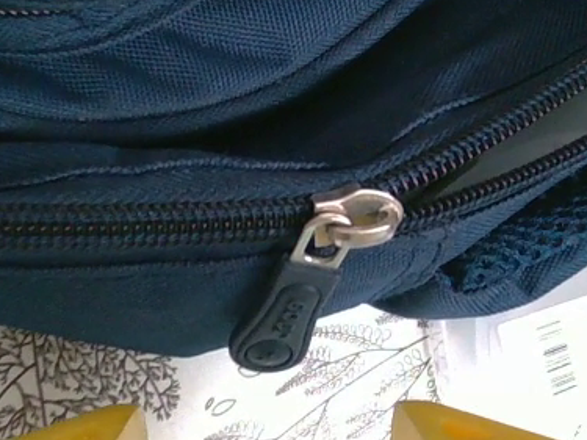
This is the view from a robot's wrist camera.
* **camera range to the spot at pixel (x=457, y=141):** 3.9 inches
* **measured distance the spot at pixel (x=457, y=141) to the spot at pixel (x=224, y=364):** 3.0 inches
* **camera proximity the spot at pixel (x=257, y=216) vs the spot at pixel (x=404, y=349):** the spot at pixel (x=257, y=216)
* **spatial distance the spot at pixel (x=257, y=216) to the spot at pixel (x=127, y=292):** 0.9 inches
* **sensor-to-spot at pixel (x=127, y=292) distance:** 3.7 inches
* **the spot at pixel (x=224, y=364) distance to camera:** 5.6 inches
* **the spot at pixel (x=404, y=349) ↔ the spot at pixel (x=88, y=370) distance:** 3.2 inches
